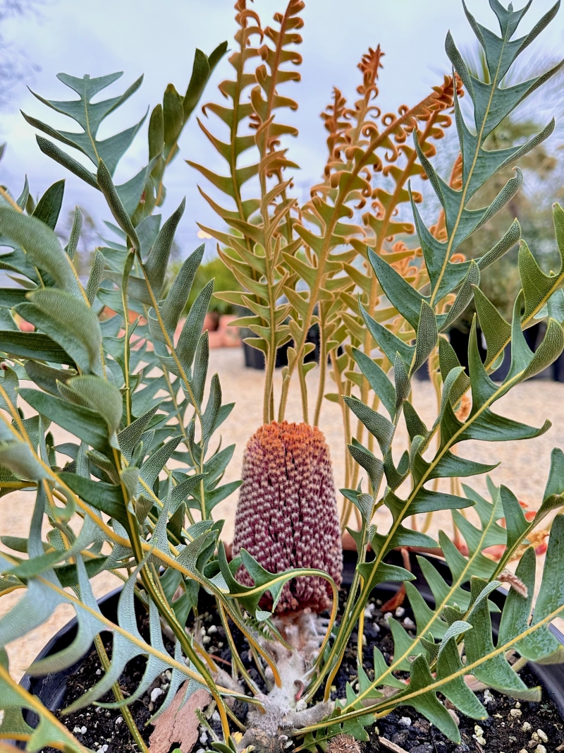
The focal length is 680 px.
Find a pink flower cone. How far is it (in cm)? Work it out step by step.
Location: (290, 511)
Edge pixels: (278, 424), (302, 607)
Size in the image = √((302 - 278)² + (607 - 424)²) = 185 px
True size ≈ 10.8 cm
Depth = focal length · true size / size in the image = 680 · 10.8 / 185 = 39.7 cm
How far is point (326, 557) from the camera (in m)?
0.40
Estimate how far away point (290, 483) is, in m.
0.39
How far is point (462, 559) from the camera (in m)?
0.43
